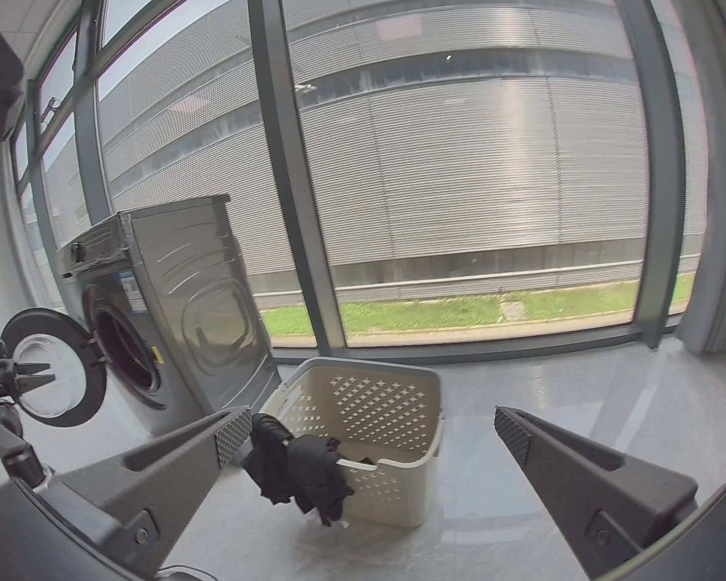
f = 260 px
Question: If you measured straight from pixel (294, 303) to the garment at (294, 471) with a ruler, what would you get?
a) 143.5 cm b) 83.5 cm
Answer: b

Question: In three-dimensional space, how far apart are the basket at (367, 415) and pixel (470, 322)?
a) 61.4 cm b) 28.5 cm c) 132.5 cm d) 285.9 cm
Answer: a

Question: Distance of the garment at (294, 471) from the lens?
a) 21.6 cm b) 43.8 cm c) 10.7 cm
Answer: b

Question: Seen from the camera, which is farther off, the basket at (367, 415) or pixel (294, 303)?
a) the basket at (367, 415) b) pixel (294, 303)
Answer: b

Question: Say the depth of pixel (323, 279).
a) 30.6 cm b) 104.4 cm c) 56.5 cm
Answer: b

